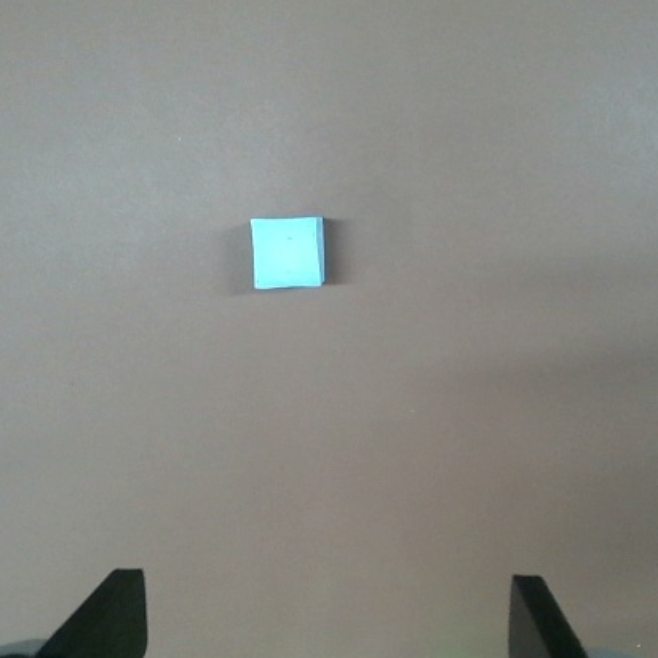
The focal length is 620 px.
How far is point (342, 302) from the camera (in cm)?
60.9
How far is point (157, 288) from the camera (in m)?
0.608
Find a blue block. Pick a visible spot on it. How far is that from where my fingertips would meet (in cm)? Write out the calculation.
Where the fingertips would meet: at (328, 611), depth ~ 16.4 cm
Blue block: at (286, 243), depth ~ 54.3 cm
Forward = object depth - fingertip depth = 54.3 - 16.4 = 37.9 cm
Right of the fingertips ~ -6.1 cm
Down from the fingertips ~ -18.0 cm
Straight-line distance = sqrt(forward**2 + right**2 + down**2) = sqrt(37.9**2 + (-6.1)**2 + (-18.0)**2) = 42.4 cm
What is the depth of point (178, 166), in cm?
58.0
